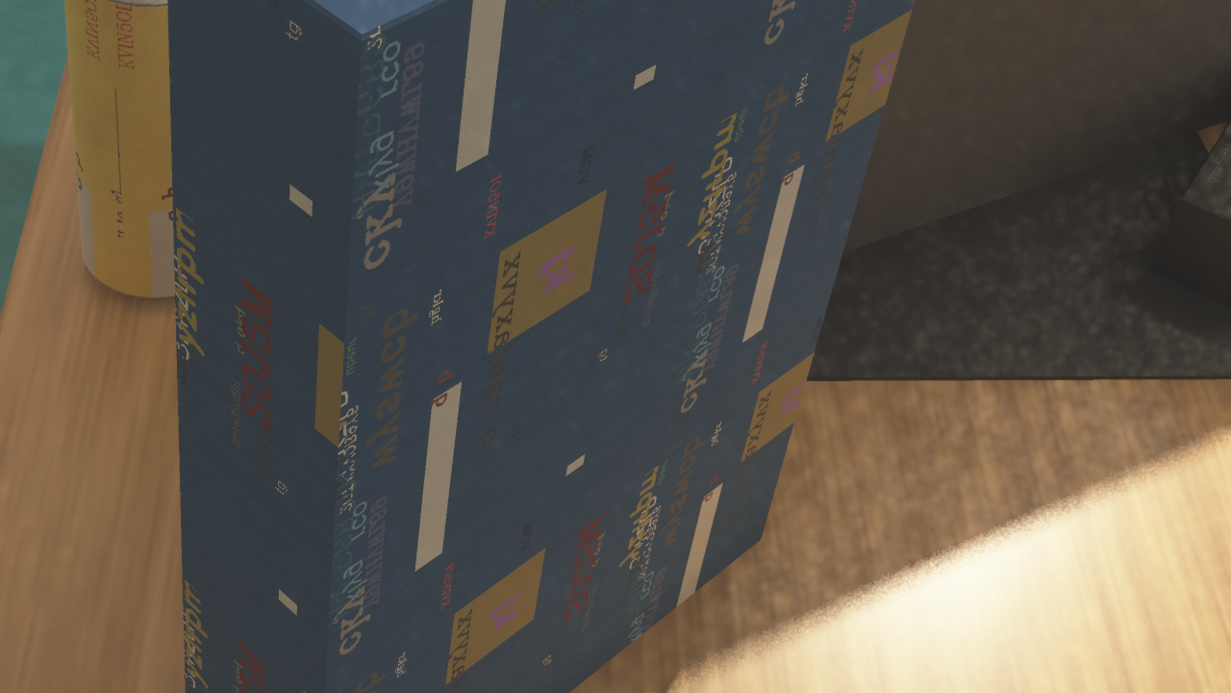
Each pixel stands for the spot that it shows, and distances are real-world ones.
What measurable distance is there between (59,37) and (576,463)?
1.871 m

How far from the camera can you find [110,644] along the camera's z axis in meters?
0.601

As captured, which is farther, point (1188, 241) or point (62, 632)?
point (1188, 241)

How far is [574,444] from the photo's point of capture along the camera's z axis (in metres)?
0.511

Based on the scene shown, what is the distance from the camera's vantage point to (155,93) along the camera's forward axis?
2.106 feet

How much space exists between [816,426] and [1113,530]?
4.30 inches

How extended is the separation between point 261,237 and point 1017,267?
17.56 inches

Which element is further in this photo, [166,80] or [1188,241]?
[1188,241]

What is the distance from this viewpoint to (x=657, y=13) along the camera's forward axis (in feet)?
1.382

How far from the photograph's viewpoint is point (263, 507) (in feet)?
1.509

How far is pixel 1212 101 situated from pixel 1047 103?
0.372 feet

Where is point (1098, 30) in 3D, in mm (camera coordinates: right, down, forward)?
(189, -123, 773)

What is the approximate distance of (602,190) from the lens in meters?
0.446

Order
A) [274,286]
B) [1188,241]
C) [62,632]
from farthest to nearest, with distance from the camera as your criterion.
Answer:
[1188,241]
[62,632]
[274,286]

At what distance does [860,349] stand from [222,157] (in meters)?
0.380

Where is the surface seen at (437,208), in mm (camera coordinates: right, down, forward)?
(-36, -28, 399)

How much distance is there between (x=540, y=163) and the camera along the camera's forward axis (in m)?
0.420

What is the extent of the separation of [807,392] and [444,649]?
23.8cm

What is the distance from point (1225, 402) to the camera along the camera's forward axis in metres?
0.747

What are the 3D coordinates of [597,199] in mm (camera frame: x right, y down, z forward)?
(-4, -33, 447)

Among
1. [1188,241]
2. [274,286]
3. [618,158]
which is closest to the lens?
[274,286]

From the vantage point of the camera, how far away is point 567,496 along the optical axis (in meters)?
0.526

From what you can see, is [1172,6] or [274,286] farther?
[1172,6]
